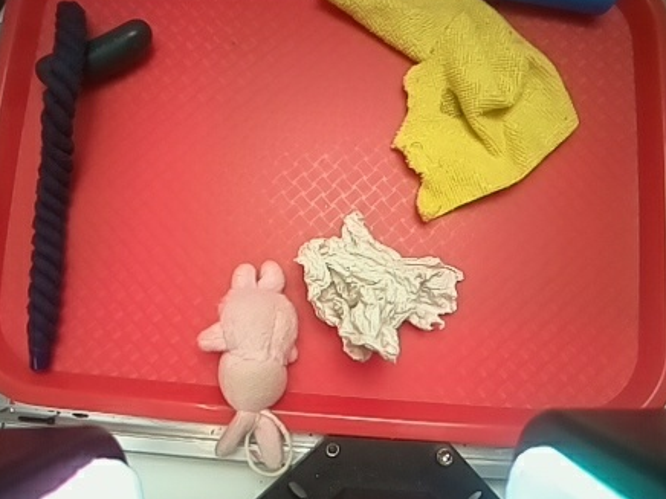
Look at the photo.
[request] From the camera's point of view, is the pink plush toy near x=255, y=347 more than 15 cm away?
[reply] Yes
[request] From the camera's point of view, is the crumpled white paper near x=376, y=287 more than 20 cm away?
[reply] Yes
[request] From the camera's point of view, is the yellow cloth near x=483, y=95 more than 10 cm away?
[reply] Yes
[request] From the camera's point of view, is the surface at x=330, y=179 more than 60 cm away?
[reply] No
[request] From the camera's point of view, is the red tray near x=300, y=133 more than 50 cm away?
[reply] No
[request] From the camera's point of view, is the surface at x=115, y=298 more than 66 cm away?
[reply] No
